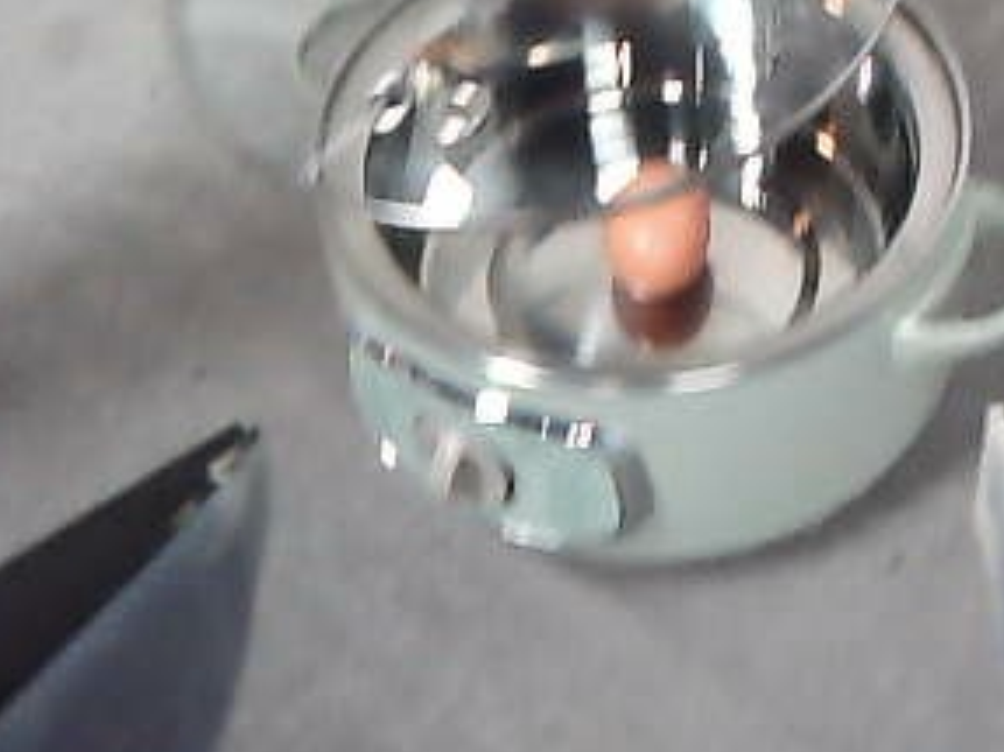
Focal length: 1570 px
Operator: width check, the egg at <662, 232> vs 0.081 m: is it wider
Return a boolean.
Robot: false
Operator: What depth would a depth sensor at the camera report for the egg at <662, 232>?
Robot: 0.581 m
